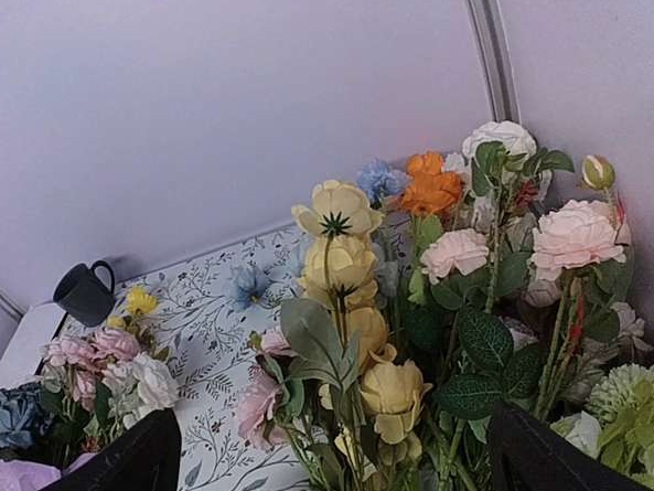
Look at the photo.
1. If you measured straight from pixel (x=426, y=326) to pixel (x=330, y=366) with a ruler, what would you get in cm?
8.3
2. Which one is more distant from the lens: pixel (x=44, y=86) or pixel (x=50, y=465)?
pixel (x=44, y=86)
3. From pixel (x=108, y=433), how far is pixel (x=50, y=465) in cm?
15.1
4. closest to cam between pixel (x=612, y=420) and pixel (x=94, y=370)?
pixel (x=612, y=420)
